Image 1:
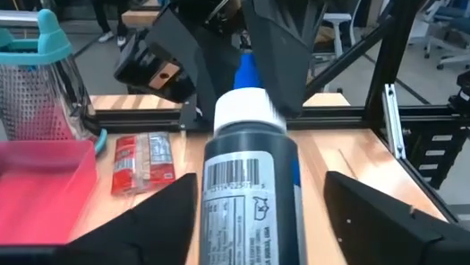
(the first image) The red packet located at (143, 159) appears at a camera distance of 53.1 centimeters.
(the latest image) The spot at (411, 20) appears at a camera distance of 52.5 centimeters.
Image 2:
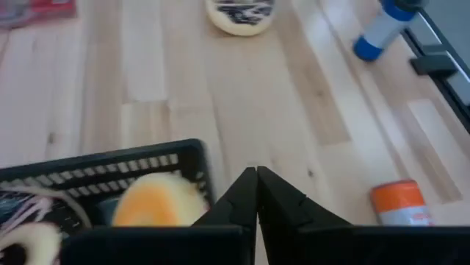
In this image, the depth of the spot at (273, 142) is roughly 23.1 centimeters.
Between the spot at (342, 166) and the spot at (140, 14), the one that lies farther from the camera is the spot at (140, 14).
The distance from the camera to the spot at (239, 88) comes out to 25.5 centimeters.
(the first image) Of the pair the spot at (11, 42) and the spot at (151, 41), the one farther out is the spot at (11, 42).
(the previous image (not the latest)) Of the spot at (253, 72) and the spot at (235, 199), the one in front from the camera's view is the spot at (235, 199).
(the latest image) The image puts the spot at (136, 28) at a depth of 27.6 centimeters.
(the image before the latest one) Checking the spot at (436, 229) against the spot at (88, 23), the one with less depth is the spot at (436, 229).
